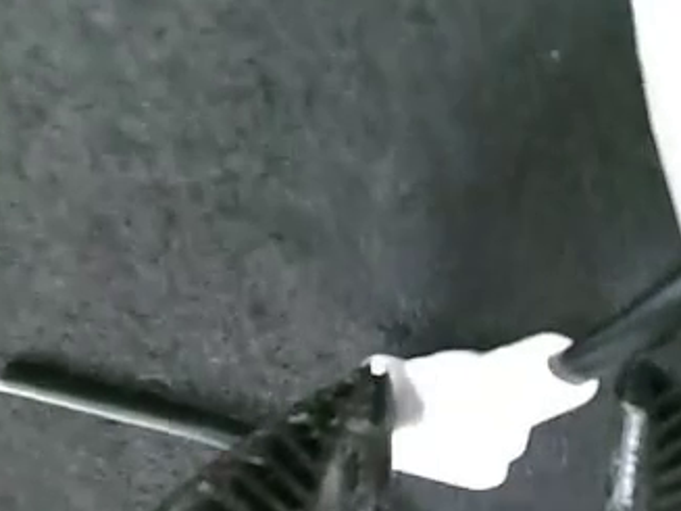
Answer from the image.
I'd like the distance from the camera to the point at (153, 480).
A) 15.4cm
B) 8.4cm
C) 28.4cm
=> A)
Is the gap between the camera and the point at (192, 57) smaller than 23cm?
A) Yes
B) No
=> A)
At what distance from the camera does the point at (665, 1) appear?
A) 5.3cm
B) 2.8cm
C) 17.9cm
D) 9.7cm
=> D)
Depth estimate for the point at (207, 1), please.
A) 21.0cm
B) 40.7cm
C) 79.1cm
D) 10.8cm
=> D)
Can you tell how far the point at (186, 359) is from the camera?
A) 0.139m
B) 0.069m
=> A)
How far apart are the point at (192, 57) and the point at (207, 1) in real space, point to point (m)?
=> 0.007m
